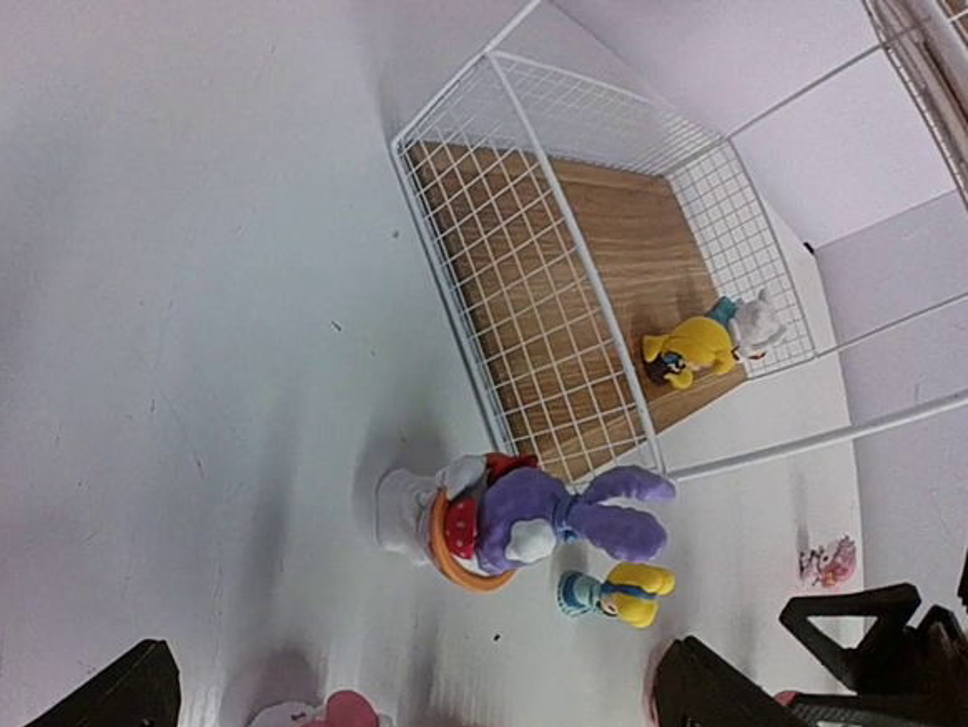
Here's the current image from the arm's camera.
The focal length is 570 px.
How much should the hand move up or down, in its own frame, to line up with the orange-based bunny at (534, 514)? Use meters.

0.021 down

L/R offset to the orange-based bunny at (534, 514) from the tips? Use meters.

0.036 right

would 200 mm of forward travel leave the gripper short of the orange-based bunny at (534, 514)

No.

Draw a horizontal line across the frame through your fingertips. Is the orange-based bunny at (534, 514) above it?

Yes.

